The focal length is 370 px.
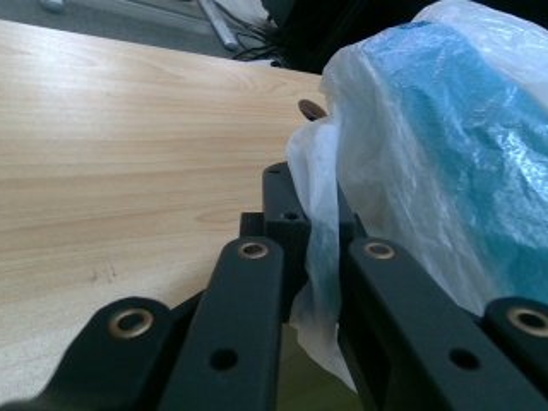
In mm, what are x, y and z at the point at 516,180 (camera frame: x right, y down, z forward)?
(65, -7, 99)

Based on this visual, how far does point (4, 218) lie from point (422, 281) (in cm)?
23.0

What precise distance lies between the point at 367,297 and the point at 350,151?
0.066 m

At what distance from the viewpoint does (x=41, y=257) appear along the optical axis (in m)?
0.208

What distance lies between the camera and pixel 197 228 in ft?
0.904

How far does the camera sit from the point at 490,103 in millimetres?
110

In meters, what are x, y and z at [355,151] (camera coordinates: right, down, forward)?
(0.027, -0.018, 0.122)

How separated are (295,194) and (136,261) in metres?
0.170

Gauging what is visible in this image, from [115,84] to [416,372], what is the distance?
33.9 centimetres

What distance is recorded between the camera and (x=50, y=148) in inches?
9.91

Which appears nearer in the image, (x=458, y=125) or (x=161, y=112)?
(x=458, y=125)

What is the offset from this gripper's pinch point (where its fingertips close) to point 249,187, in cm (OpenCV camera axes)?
(-2.6, -1.1, 22.4)

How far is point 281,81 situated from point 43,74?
0.282 meters

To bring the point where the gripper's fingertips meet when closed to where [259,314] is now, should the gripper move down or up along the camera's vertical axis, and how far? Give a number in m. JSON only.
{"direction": "down", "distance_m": 0.022}

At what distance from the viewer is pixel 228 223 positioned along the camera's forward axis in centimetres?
29.4

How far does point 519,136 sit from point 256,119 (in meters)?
0.320

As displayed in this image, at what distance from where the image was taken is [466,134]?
0.347 feet

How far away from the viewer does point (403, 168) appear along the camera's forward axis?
110mm

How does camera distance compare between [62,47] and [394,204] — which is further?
[62,47]

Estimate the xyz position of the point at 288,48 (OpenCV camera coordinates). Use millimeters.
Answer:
(75, -803, 1901)

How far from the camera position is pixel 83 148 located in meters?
0.266

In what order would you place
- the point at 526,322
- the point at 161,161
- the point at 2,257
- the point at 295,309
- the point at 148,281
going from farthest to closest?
the point at 161,161 → the point at 148,281 → the point at 2,257 → the point at 295,309 → the point at 526,322

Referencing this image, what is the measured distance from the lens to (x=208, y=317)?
2.30 inches

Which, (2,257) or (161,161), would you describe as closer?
(2,257)

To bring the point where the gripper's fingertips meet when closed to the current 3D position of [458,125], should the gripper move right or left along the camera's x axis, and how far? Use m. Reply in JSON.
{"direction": "right", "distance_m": 0.049}

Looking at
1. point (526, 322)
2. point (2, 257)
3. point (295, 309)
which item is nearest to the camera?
point (526, 322)

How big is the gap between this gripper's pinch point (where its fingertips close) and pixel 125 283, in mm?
158
